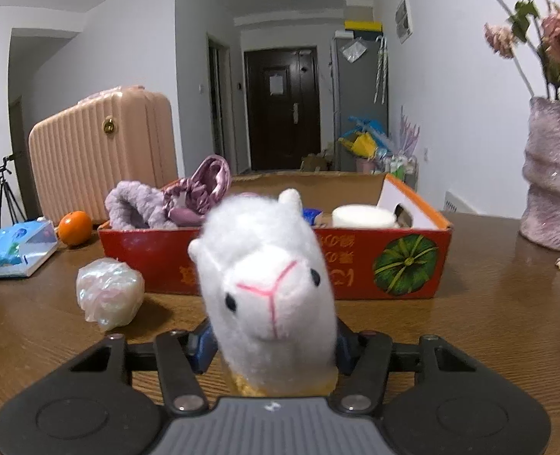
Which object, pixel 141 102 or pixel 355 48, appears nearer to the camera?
pixel 141 102

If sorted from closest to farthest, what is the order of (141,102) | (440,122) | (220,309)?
(220,309)
(141,102)
(440,122)

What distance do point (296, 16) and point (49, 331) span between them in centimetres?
463.5

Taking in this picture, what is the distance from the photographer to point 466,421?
0.039 m

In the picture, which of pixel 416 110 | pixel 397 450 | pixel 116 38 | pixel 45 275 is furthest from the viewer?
pixel 116 38

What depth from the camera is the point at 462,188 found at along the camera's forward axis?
3.522ft

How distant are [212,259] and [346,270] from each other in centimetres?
16.2

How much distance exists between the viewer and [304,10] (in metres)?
3.368

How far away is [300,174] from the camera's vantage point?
0.421 metres

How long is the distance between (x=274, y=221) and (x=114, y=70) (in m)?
3.233

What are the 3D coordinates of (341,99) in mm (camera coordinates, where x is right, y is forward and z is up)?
(602, 2559, 1257)

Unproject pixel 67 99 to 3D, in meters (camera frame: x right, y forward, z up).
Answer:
(-2.484, 2.430, 1.593)

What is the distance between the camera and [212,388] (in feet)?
0.505

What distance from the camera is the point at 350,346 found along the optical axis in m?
0.091

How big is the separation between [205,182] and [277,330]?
0.246 meters

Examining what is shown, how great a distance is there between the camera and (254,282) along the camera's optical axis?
0.070m

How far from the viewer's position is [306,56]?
12.839ft

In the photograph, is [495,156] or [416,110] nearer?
[495,156]

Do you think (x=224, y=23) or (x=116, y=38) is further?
(x=224, y=23)

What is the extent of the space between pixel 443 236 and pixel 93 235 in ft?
1.642

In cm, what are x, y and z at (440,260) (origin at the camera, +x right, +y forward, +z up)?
(13.5, 21.3, -2.5)

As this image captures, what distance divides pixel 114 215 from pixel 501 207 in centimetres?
104.2

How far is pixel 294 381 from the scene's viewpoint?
0.085 metres
